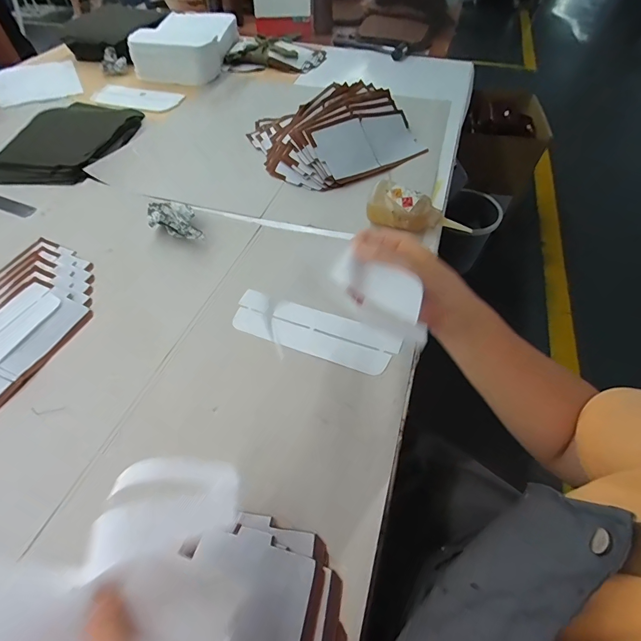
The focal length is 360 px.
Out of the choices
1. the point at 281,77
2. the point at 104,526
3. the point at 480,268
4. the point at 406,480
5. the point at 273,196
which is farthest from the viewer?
the point at 480,268

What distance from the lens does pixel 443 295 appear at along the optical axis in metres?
0.308

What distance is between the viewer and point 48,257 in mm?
574

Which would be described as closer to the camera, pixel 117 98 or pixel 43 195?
pixel 43 195

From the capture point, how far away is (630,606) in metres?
0.189

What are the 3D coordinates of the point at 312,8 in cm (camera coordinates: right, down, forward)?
(-2.7, -101.5, 117.8)

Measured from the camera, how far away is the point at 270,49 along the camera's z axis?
106.1 centimetres

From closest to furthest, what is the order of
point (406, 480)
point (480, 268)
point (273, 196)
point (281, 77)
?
point (406, 480) → point (273, 196) → point (281, 77) → point (480, 268)

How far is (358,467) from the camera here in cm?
38.1

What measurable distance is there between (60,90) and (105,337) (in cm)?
91.5

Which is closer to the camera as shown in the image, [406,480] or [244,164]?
[406,480]

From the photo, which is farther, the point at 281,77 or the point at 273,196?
the point at 281,77

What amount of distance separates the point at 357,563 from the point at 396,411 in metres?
0.151

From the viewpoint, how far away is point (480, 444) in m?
0.572

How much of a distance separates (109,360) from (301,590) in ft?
1.140

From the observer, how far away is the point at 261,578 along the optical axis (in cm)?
30.9

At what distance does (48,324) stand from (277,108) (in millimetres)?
702

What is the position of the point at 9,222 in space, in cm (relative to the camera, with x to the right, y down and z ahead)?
(-54.7, -17.2, 63.7)

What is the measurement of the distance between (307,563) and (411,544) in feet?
0.576

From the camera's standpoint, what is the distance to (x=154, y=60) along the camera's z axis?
0.973m

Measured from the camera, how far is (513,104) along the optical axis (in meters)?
1.529

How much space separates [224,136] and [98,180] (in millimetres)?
298

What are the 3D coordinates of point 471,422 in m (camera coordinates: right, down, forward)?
(0.239, 0.162, 0.575)
